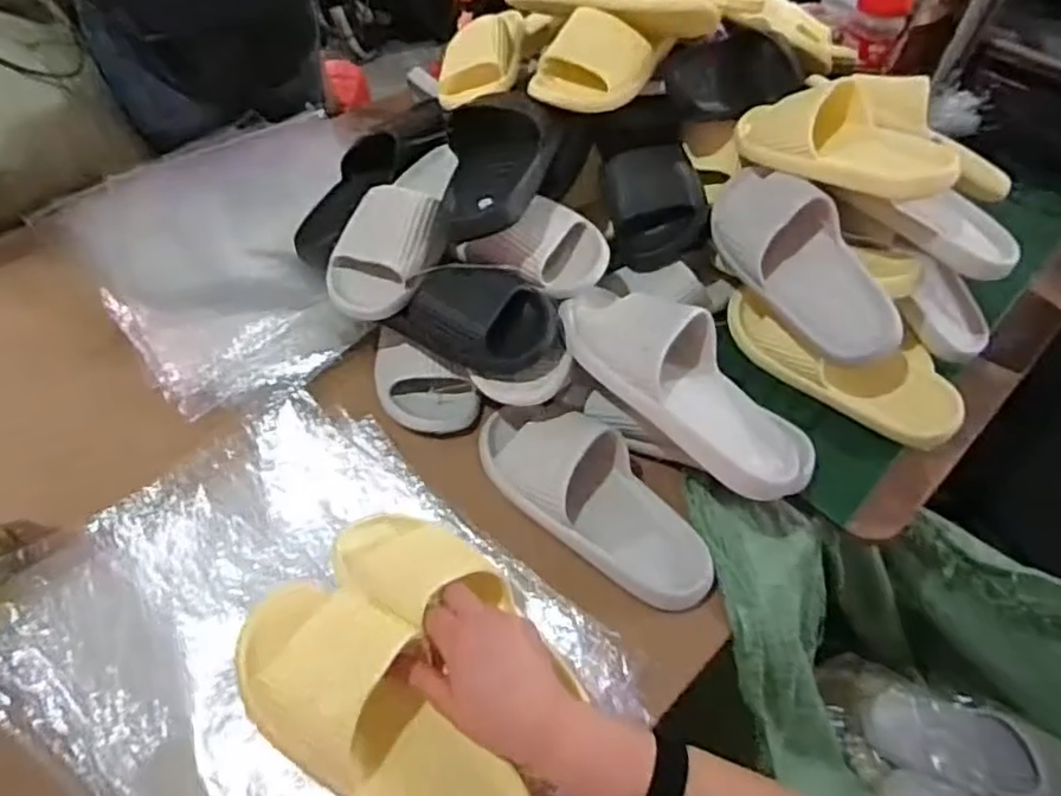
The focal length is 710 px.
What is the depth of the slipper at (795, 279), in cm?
77.2
